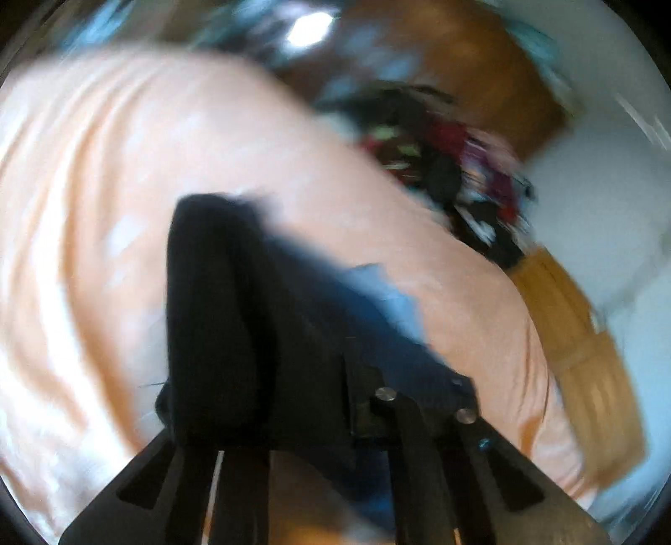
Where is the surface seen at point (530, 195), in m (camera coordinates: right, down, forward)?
(1.410, -0.623, 1.435)

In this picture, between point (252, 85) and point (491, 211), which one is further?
point (491, 211)

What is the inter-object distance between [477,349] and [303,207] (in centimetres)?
53.7

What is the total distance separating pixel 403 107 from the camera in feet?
3.754

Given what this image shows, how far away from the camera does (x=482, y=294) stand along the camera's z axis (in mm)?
923

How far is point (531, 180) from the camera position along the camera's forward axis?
1534mm

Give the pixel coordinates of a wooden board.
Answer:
[578,356]

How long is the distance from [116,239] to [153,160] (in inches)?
5.42

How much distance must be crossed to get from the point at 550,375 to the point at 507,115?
1.857 metres

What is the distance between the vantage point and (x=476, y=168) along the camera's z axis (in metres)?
1.385

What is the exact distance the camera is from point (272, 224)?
33.3cm

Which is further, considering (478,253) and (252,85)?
(478,253)

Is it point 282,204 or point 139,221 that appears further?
point 282,204

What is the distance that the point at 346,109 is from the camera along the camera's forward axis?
1.291m

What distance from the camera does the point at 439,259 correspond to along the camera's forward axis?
82.8 centimetres

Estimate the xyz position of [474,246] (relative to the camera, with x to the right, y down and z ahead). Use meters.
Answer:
(0.773, -0.191, 1.307)

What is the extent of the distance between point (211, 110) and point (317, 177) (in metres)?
0.284

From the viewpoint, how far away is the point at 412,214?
997 mm
